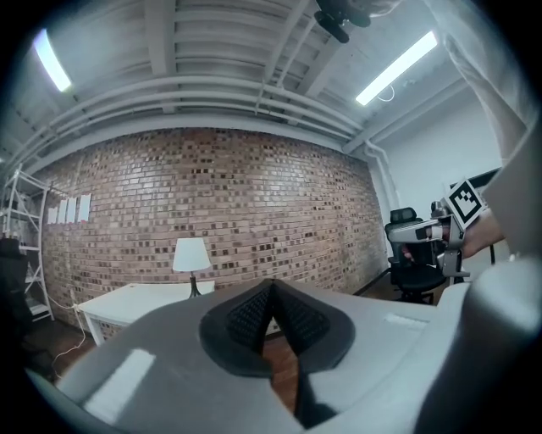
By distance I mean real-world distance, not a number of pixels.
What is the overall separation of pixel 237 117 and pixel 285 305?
1935mm

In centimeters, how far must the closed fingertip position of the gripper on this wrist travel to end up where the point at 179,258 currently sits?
68.4

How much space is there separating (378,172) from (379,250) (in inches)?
64.02

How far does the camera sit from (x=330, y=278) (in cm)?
139.5

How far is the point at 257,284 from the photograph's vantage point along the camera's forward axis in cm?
9.6

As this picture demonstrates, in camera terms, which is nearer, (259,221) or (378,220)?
(259,221)

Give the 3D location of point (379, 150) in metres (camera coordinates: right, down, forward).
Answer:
(1.931, -1.173, 1.704)

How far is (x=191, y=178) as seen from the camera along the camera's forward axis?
108.0 centimetres

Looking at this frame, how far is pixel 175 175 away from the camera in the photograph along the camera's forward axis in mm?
1028

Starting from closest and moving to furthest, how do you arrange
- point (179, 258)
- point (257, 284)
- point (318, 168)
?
point (257, 284) < point (179, 258) < point (318, 168)

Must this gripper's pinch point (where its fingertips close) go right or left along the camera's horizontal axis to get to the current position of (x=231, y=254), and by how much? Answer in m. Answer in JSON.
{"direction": "left", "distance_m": 0.353}

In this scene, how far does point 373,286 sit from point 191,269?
2.543 metres

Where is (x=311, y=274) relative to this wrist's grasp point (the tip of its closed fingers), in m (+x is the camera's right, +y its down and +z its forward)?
(0.442, 0.586, 1.204)

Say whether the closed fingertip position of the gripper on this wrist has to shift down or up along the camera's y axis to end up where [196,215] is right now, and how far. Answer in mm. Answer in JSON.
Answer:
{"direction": "up", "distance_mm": 62}

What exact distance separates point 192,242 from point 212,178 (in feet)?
2.471

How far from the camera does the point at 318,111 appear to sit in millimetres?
1469

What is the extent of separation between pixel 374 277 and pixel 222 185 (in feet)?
8.899

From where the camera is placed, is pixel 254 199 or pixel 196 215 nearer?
pixel 196 215

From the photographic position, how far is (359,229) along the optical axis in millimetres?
1764

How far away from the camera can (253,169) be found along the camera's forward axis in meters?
1.320

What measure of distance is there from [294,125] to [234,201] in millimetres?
1527

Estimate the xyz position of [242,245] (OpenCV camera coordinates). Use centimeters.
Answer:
(-25.4, 26.2, 113.2)

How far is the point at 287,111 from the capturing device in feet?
4.862

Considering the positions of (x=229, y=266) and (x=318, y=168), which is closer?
(x=229, y=266)

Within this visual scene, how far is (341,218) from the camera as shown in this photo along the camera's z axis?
165.0 centimetres

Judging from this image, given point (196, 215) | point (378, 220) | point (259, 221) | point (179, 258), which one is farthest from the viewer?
point (378, 220)

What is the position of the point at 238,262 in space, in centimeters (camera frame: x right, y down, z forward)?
(-28.7, 40.9, 108.8)
